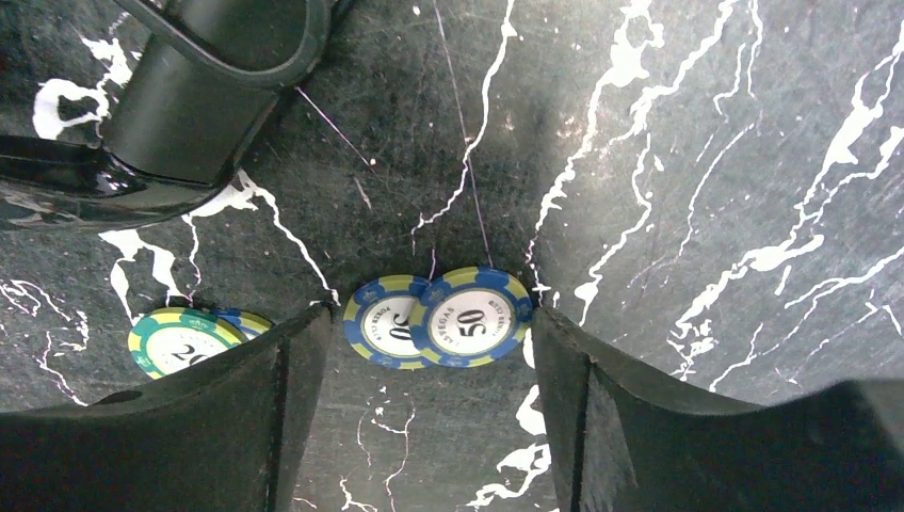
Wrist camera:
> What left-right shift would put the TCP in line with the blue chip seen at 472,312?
0.014 meters to the right
